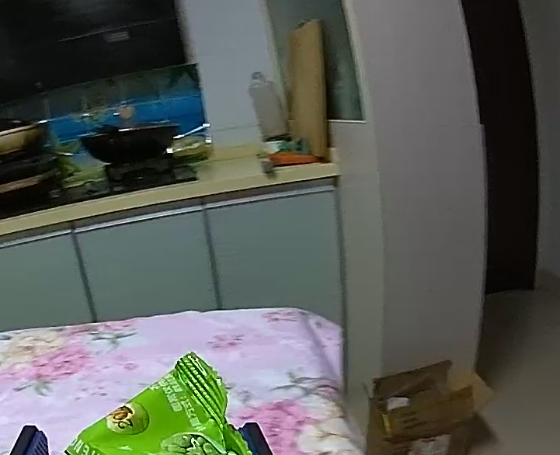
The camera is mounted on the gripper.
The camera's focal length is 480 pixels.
(1) Depth reading at point (203, 169)? Roughly is fine. Spell it out.
Solution: One hundred fifty-two centimetres
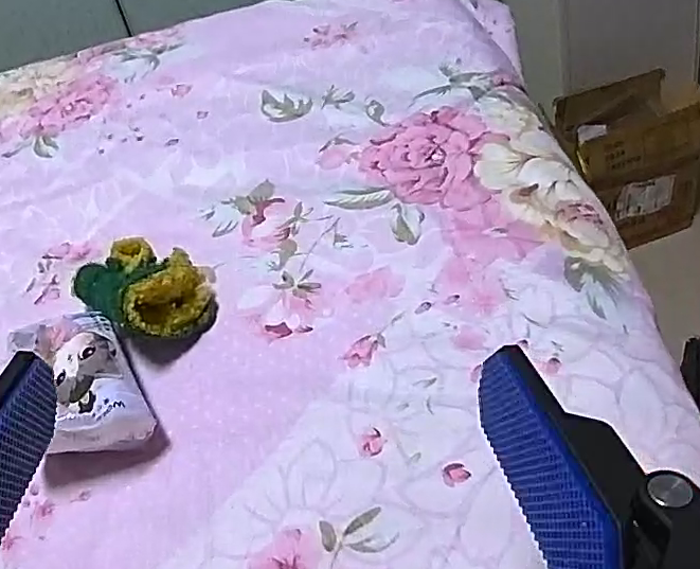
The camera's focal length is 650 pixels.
(2) Depth reading at point (680, 99)? Roughly is fine. Spell it out.
Solution: One hundred eight centimetres
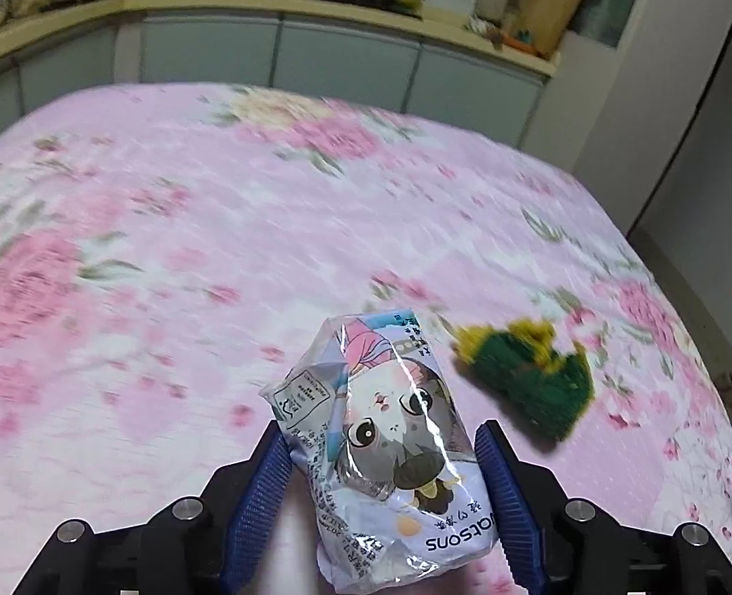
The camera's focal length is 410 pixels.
(3) Depth reading at point (176, 347)? Roughly is fine. Spell it out.
Solution: Seventeen centimetres
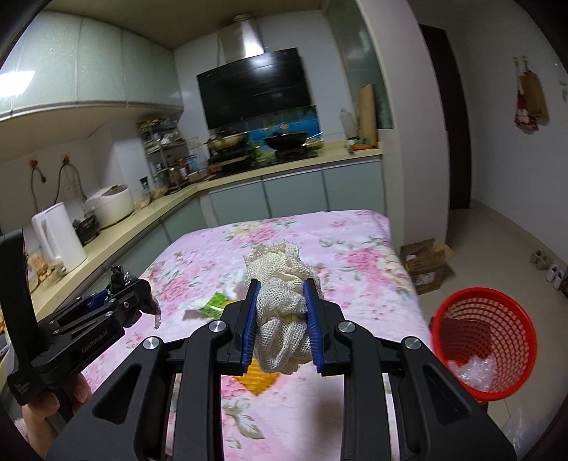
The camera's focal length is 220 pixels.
(4) Depth reading at point (135, 94)? Roughly is fine. Spell it out.
Solution: Ninety-five centimetres
